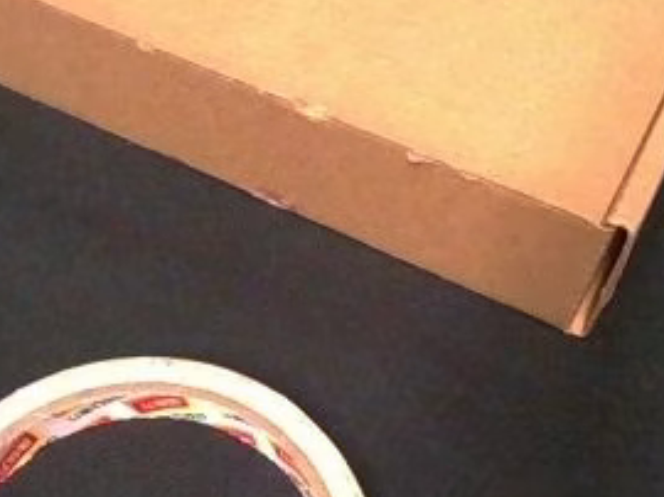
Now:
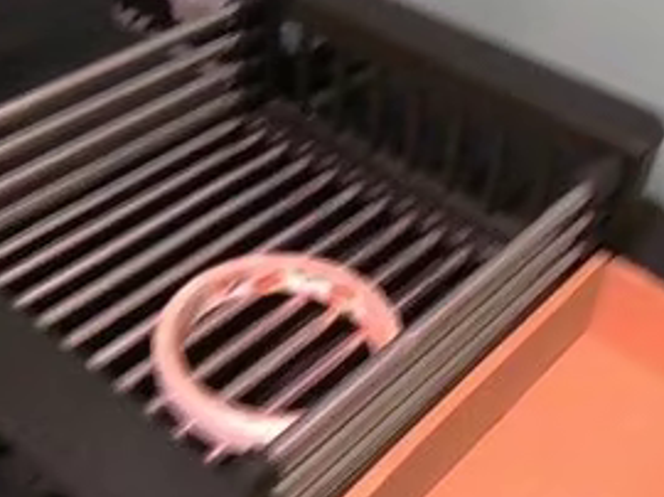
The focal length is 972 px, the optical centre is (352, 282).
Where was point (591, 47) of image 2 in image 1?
out of view
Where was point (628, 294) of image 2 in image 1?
out of view
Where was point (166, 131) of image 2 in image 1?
out of view
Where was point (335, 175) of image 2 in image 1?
out of view
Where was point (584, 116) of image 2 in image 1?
out of view
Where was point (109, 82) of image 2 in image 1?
out of view
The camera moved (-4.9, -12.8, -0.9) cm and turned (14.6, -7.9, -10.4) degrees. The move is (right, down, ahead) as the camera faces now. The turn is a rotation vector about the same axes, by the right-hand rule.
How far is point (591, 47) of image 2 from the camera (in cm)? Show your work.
Same point in image 1: out of view, so can't triangulate
Depth ≈ 47.4 cm
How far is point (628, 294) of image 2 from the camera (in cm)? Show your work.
Same point in image 1: out of view, so can't triangulate
Depth ≈ 38.5 cm
